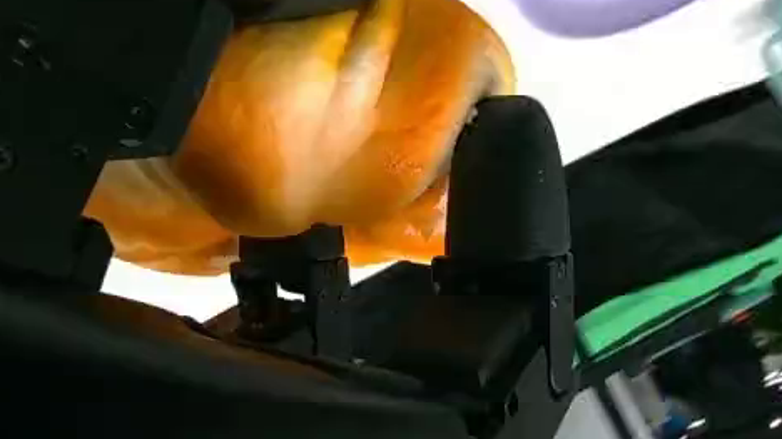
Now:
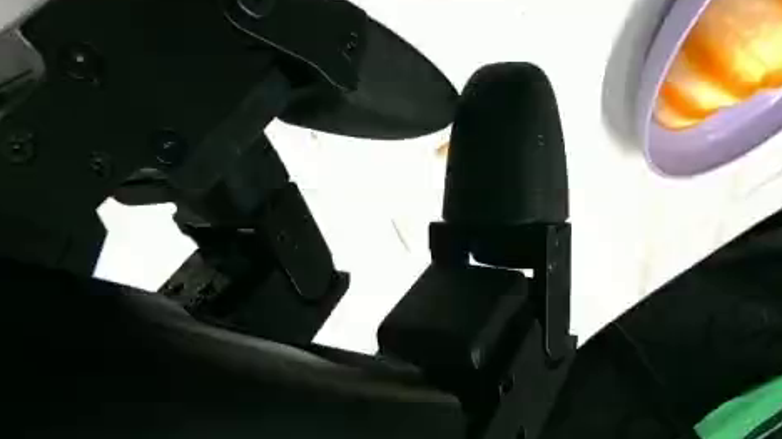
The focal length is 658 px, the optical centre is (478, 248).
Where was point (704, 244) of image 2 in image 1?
[602, 131]
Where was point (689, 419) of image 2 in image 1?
[572, 313]
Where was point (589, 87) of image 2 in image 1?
out of view
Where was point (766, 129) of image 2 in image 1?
out of view
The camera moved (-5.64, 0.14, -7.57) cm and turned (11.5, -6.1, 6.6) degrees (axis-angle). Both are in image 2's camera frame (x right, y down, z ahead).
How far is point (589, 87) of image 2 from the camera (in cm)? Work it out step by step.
In image 1: out of view, so can't triangulate
Depth by eye ≈ 32.8 cm
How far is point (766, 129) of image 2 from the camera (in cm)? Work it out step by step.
In image 1: out of view, so can't triangulate
Depth by eye ≈ 41.8 cm
